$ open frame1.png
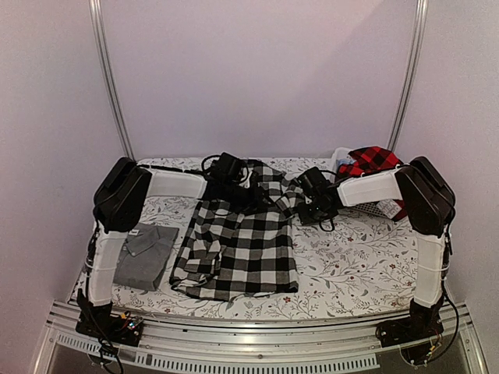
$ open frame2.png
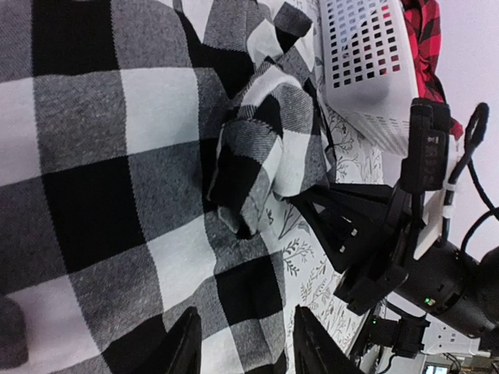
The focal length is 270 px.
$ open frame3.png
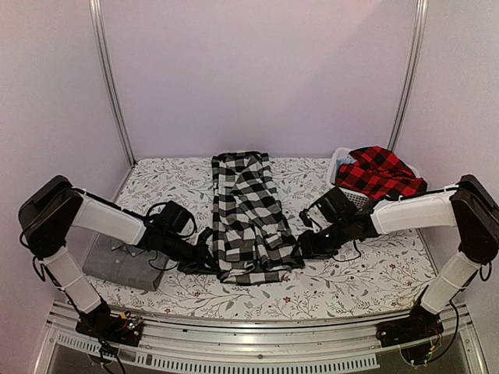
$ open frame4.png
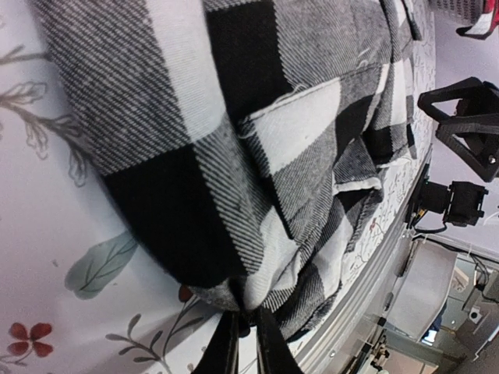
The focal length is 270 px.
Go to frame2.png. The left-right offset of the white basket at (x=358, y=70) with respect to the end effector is 0.110 m to the right.
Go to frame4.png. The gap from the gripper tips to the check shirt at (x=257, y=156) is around 0.063 m.
